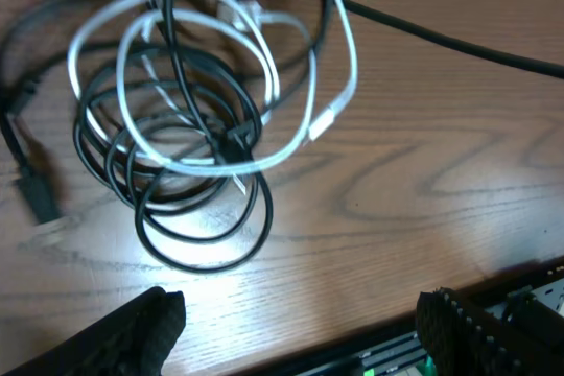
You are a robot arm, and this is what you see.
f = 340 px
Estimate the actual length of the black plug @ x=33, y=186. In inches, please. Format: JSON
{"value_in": 1.4}
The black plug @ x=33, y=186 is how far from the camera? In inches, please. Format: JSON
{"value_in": 7.7}
